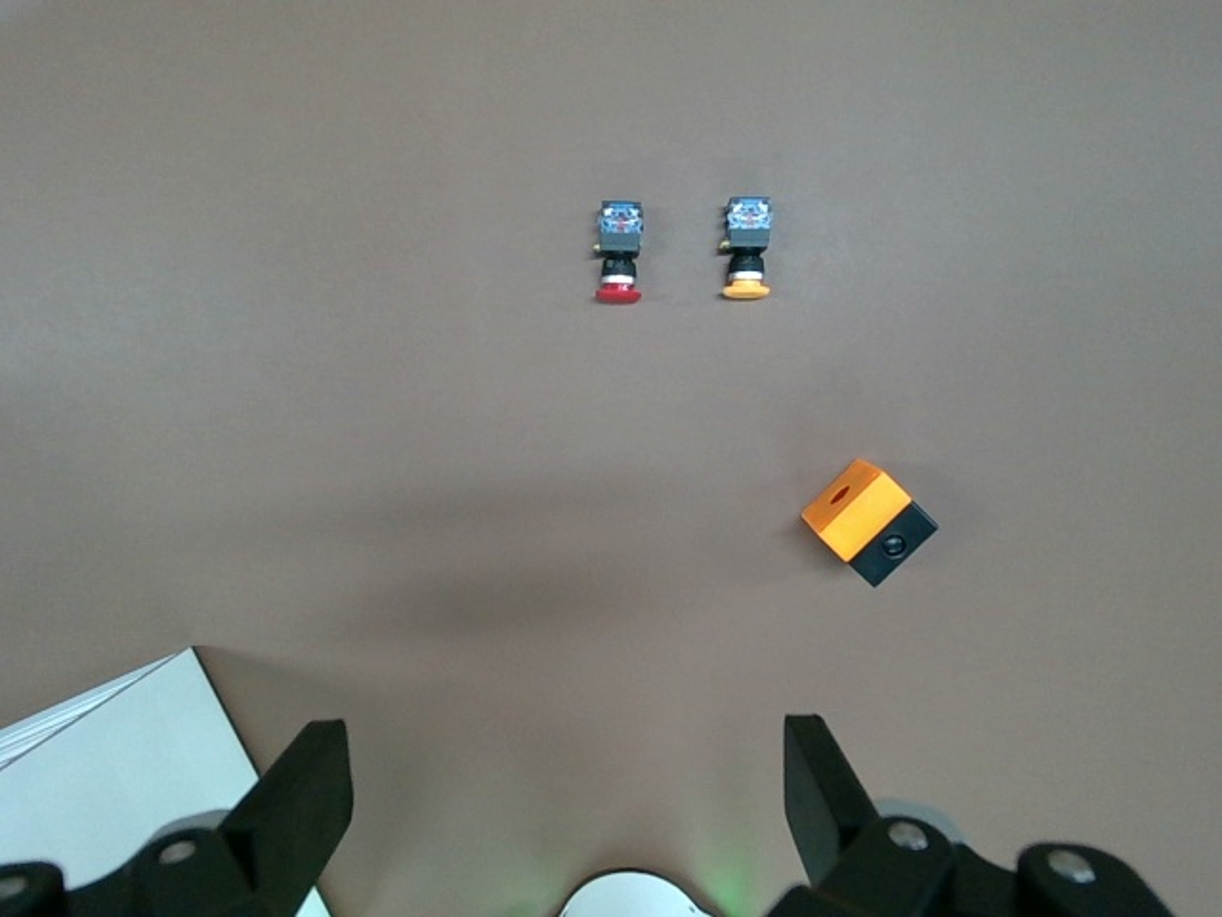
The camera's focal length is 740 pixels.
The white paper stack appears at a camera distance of 21.2 in.
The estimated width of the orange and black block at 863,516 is 3.5 in.
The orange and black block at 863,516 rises 3.0 in from the work surface.
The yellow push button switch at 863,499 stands 3.0 in high.
